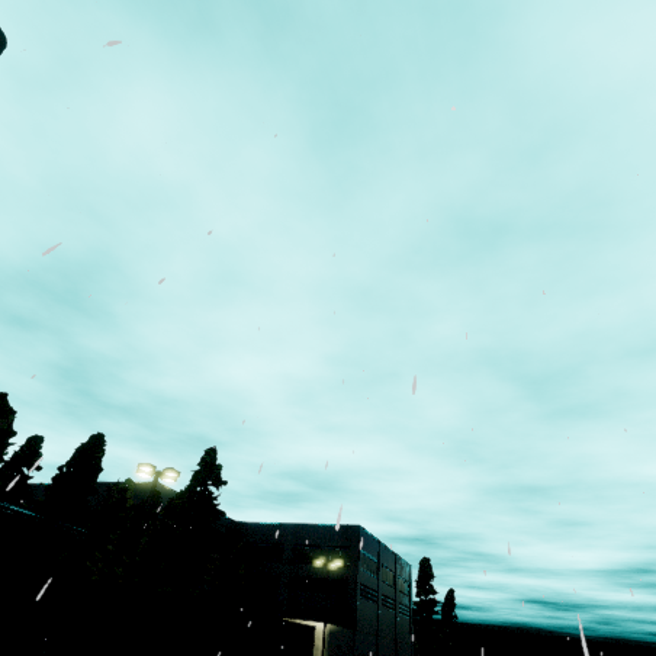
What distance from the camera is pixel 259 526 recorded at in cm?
5574

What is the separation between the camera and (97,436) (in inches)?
1435

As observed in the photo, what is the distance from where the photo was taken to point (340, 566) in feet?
164

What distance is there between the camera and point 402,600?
6350 cm

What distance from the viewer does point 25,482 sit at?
4122 centimetres

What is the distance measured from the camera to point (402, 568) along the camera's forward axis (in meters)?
65.9

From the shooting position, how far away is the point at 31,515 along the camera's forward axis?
30.0 ft

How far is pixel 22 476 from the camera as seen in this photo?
41.8 meters
